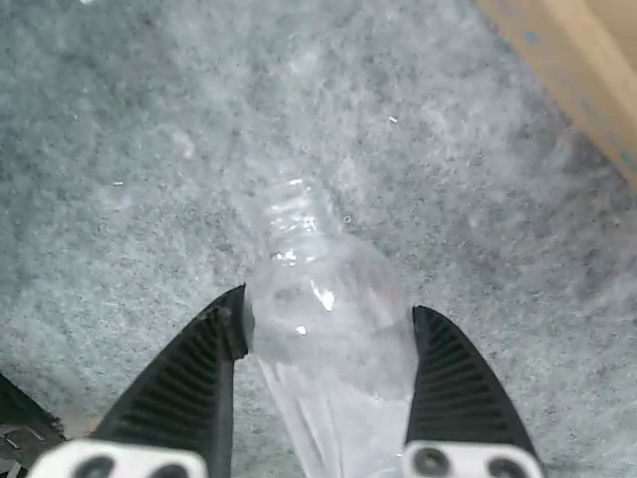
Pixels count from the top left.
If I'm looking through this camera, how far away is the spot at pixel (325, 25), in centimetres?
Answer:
It's roughly 13.4 cm from the lens.
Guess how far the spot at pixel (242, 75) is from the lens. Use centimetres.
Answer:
About 14.1 cm.
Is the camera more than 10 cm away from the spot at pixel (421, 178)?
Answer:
Yes.
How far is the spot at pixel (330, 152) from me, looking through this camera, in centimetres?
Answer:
It's 15.3 cm away.
